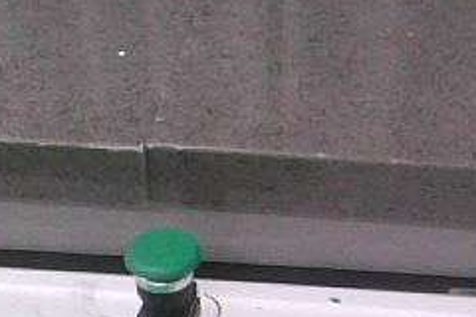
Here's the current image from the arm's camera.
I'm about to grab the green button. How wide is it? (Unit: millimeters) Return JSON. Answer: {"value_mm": 37}
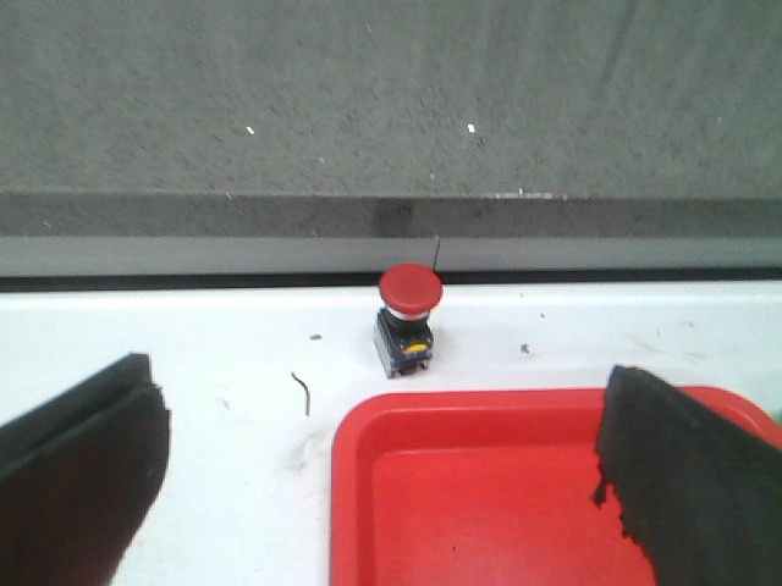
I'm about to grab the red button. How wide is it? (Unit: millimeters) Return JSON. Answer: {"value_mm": 36}
